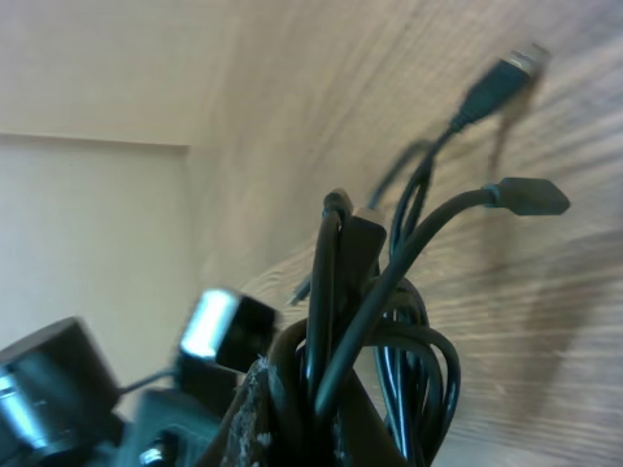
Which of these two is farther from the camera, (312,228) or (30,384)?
(312,228)

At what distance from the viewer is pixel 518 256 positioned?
0.20 metres

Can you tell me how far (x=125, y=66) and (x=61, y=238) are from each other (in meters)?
0.41

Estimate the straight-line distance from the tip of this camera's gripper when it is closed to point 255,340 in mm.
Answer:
158

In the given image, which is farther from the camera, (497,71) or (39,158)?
(39,158)

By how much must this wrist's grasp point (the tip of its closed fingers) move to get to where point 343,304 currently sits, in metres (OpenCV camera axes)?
(0.006, -0.018, 0.005)

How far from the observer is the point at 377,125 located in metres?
0.30

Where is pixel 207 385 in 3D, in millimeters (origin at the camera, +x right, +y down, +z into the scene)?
(-55, 81, 225)

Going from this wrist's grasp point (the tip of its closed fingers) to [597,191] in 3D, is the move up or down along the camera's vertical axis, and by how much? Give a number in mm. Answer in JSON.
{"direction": "up", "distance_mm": 51}

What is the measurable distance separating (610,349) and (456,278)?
0.276ft

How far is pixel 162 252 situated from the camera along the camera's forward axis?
3.126ft

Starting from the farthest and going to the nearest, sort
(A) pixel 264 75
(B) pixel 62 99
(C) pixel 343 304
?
(B) pixel 62 99, (A) pixel 264 75, (C) pixel 343 304

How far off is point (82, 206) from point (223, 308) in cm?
81.3

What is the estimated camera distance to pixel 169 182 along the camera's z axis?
1.00m

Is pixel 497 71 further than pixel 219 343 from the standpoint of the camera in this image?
No

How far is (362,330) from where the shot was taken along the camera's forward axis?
0.09 metres

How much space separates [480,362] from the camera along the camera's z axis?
8.77 inches

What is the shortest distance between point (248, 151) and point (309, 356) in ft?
1.68

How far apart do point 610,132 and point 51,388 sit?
0.29 metres

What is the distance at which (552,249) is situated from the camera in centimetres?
18.2

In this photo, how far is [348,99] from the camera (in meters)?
0.33

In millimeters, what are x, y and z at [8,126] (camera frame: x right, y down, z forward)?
(-569, -201, 792)

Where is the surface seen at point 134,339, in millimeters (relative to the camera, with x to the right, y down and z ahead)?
(-367, 220, 879)

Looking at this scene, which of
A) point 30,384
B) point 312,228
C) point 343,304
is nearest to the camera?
point 343,304

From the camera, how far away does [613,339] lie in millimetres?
161

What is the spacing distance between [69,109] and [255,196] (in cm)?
46.3

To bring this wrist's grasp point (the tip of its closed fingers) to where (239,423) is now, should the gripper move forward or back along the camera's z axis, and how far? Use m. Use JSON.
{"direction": "back", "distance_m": 0.029}
